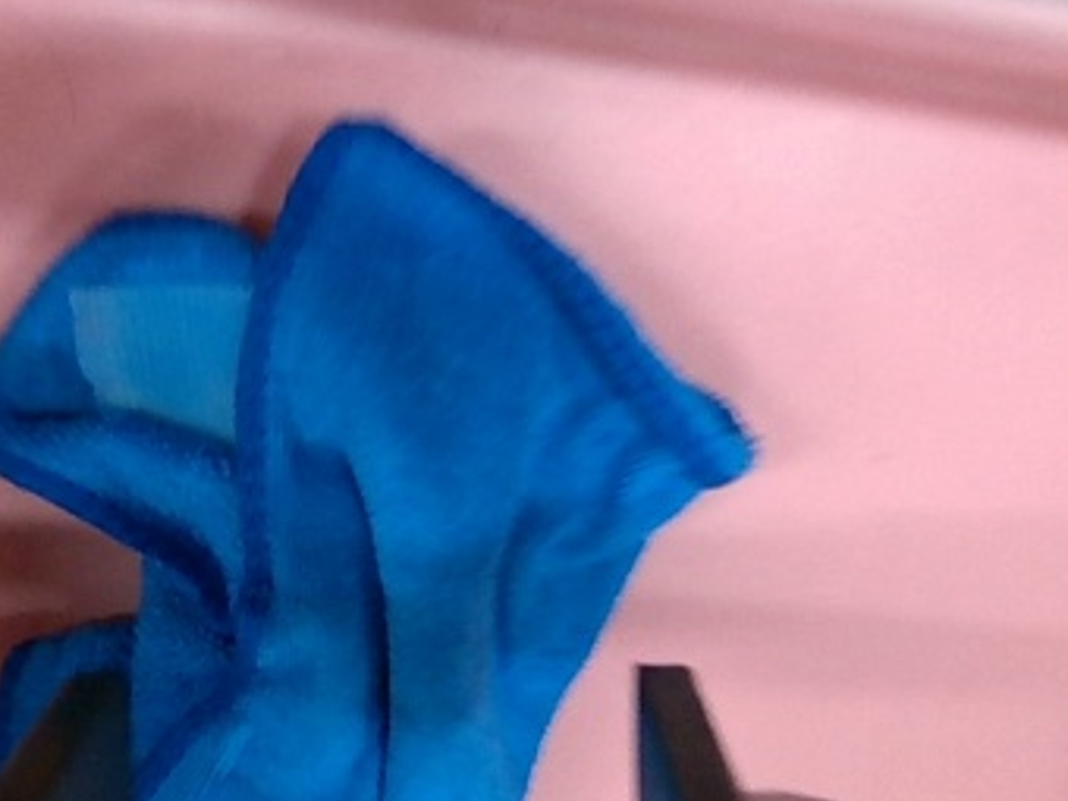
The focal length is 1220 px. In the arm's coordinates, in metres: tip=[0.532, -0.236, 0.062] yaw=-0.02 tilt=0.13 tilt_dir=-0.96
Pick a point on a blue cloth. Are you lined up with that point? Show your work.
Blue cloth: at (384, 444)
Spot straight below the gripper: (374, 599)
Error right in the image: about 0.002 m
Error up in the image: about 0.025 m
Image right, in the arm's axes = (cos(yaw), sin(yaw)) = (cos(-0.02), sin(-0.02)) = (1.000, -0.020)
Image up, in the arm's axes = (-sin(yaw), cos(yaw)) = (0.020, 1.000)
Move = error right * image right + error up * image up = 0.002 * (1.000, -0.020) + 0.025 * (0.020, 1.000) = (0.003, 0.025) m
Target = tip + move = (0.532, -0.236) + (0.003, 0.025) = (0.535, -0.211) m
Distance to move = sqrt(0.003^2 + 0.025^2) = 0.025 m
Lined up (within 0.02 m)? 0.025 >= 0.02, so no
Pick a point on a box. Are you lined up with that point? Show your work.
Box: at (1063, 284)
Spot straight below the gripper: (374, 599)
Error right in the image: about 0.129 m
Error up in the image: about 0.042 m
Image right, in the arm's axes = (cos(yaw), sin(yaw)) = (cos(-0.02), sin(-0.02)) = (1.000, -0.020)
Image up, in the arm's axes = (-sin(yaw), cos(yaw)) = (0.020, 1.000)
Move = error right * image right + error up * image up = 0.129 * (1.000, -0.020) + 0.042 * (0.020, 1.000) = (0.130, 0.039) m
Target = tip + move = (0.532, -0.236) + (0.130, 0.039) = (0.662, -0.197) m
Distance to move = sqrt(0.130^2 + 0.039^2) = 0.136 m
Lined up (within 0.02 m)? 0.136 >= 0.02, so no
